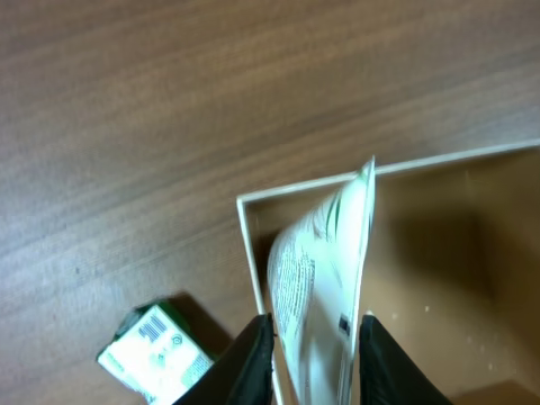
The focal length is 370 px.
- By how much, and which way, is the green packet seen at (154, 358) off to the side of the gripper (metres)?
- left by 0.11 m
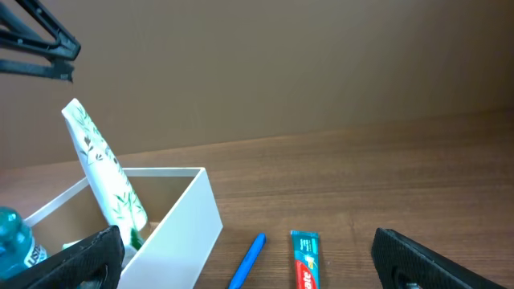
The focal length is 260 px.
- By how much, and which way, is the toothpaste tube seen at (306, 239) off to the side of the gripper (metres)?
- right by 0.06 m
